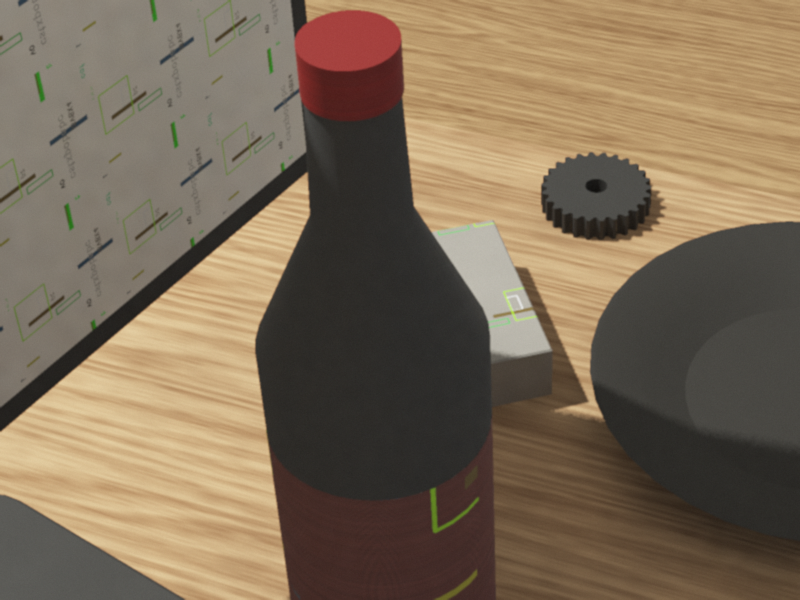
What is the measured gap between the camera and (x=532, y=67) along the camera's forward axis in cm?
233.7

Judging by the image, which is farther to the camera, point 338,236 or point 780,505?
point 780,505

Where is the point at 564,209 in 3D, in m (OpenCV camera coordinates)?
(0.082, -0.045, 0.891)

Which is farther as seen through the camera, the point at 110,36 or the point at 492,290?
the point at 492,290

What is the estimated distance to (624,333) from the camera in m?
0.82

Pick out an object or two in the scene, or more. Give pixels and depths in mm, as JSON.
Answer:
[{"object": "bottle", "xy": [374, 354], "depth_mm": 544}]

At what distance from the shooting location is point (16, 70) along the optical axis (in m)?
0.58

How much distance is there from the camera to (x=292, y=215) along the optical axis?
36.15 inches

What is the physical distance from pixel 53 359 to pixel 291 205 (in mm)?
292

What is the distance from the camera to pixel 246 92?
2.247 feet

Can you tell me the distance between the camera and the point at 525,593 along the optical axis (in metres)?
0.73

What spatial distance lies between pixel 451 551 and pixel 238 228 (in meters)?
0.18

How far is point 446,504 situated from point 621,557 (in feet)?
0.59

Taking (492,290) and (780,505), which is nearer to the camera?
(780,505)

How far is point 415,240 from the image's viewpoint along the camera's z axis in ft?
1.78

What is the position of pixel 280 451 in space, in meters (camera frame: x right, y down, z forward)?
(-0.039, 0.049, 0.585)

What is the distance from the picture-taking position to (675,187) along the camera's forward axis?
0.92 metres

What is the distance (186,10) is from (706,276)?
0.32 meters
